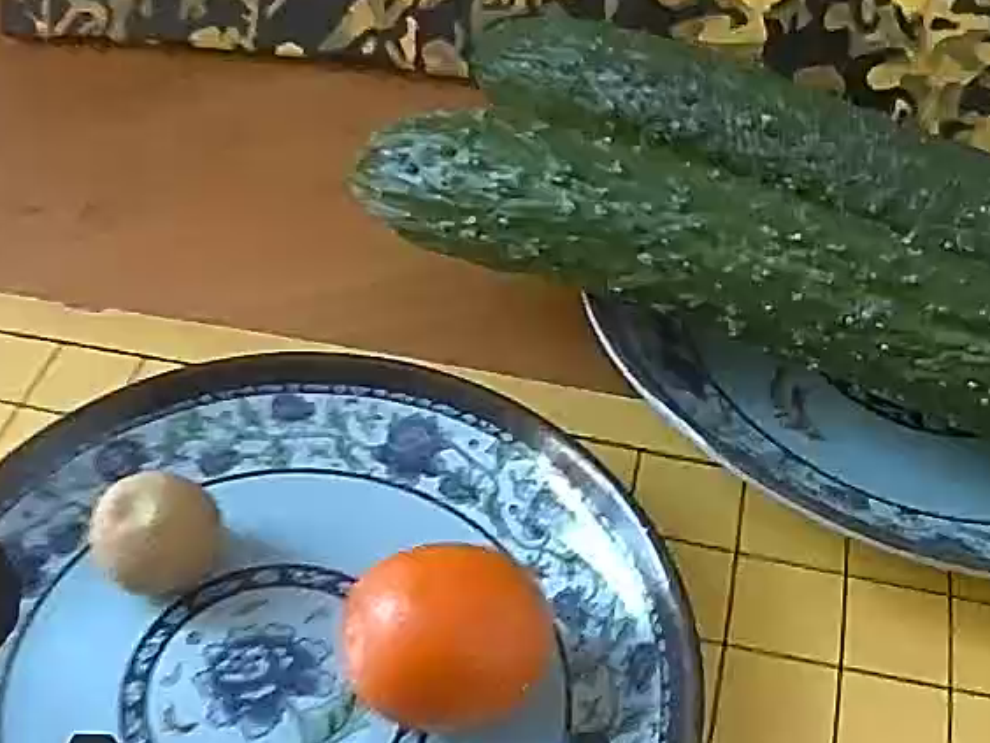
**Suppose a half-photo thumbnail must exclude the small tan fruit at pixel (155, 529). Which half, right or left, should it show?**
right

**What sign is the small tan fruit at pixel (155, 529)'s horizontal offset from centre if leftward counts as positive, positive or negative?**
positive

